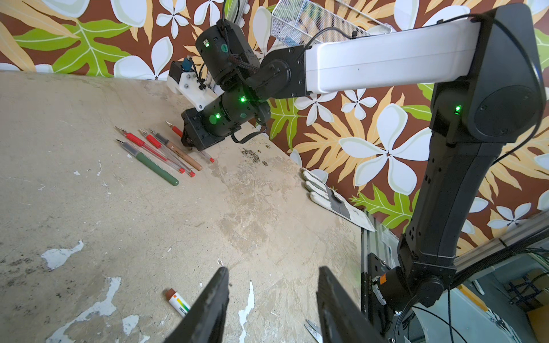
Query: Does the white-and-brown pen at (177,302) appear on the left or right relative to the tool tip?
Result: Left
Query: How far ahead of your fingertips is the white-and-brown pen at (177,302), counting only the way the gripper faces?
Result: Approximately 7cm
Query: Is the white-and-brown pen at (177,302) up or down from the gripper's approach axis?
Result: Down
